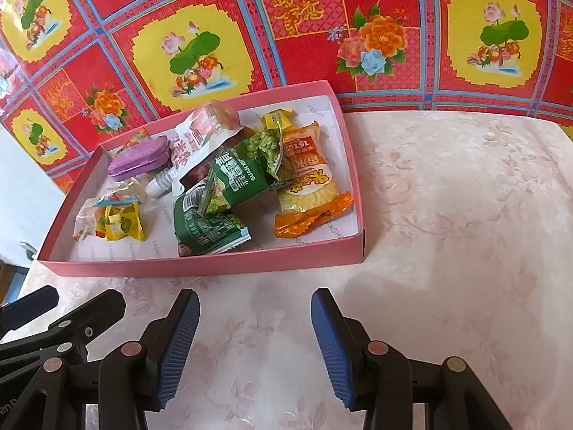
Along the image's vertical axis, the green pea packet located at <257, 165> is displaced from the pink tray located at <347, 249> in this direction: up.
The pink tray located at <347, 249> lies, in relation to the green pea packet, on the right side of it in the image.
